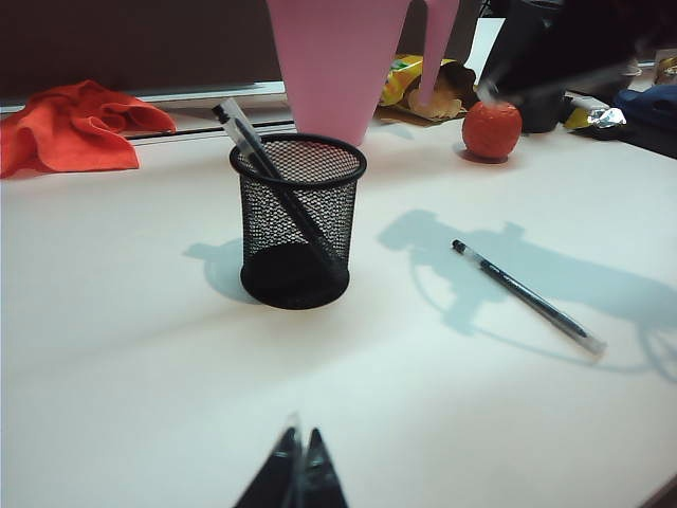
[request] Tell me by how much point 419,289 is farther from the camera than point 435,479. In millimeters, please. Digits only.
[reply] 131
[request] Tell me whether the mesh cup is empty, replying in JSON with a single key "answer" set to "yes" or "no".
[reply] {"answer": "no"}
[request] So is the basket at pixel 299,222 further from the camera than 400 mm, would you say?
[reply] No
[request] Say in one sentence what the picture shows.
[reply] The picture shows a white tabletop with a black mesh pen holder, a loose pen, a pink container, a red-orange cloth and a few other items towards the back.
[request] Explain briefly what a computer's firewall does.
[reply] A firewall monitors network traffic and blocks connections that its rules don't allow.
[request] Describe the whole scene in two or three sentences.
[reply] A white table holds a black mesh cup with a pen in it, and another pen lies on the table to the right. Behind them are a pink pitcher-like container, a red-orange cloth, a round orange-red object and some shiny packaging. Dark gripper tips show at the bottom edge, and bluish shadows fall across the tabletop.
